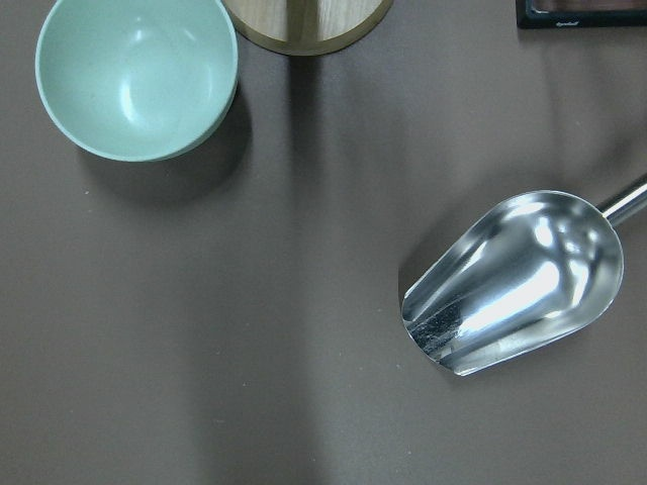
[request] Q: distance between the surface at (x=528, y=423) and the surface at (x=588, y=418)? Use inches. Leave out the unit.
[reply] 1.7
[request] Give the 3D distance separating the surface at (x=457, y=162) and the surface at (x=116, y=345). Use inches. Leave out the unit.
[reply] 11.5
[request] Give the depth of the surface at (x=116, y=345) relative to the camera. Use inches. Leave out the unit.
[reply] 13.9
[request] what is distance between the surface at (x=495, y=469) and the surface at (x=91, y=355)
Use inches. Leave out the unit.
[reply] 12.3
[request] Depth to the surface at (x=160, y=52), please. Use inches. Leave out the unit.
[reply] 13.9
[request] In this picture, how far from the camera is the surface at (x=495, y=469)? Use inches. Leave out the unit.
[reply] 13.3
